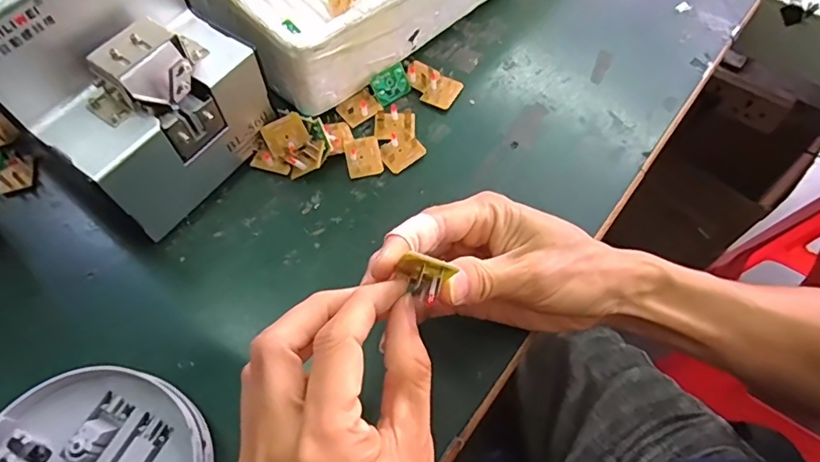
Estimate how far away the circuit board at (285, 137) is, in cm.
36.2
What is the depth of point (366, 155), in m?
0.360
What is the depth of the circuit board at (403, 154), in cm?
36.6
